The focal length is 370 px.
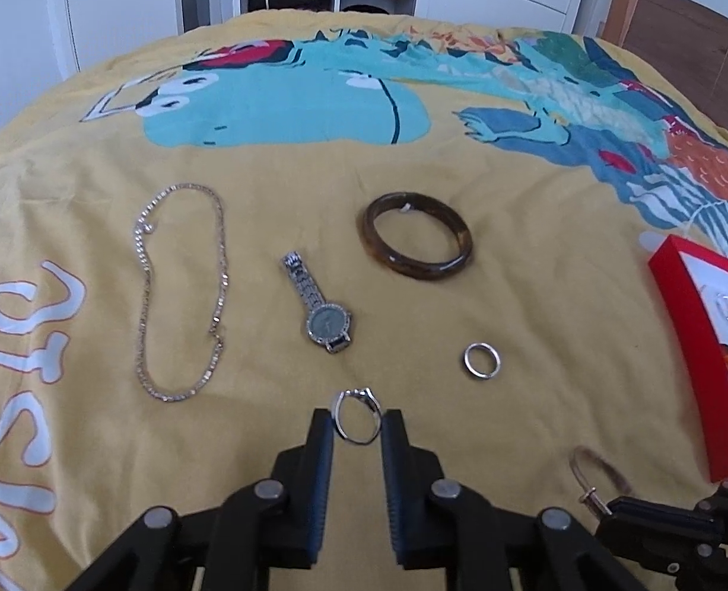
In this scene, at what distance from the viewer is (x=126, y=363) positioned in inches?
6.32

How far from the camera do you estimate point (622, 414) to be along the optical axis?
0.167 m

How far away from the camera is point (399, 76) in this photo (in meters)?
0.443

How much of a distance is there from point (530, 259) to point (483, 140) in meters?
0.168

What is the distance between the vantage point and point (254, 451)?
0.468ft

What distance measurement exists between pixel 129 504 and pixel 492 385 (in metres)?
0.185

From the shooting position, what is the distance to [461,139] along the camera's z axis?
331 millimetres

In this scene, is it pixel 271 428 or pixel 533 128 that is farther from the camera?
pixel 533 128

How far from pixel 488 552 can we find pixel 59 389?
0.678 feet

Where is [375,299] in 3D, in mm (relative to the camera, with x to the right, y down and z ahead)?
(7, 2, 202)

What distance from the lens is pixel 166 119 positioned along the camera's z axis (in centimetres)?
32.9

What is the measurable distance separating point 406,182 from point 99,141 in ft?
1.109

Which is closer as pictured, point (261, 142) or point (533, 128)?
point (261, 142)

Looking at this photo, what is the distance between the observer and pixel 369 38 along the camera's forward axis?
57.4 centimetres

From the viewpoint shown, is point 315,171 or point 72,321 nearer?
point 72,321

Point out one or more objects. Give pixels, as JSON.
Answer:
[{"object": "chain necklace", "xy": [181, 293]}]

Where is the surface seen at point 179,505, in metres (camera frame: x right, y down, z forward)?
(-0.078, 0.087, 0.121)

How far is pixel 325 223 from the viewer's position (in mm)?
233
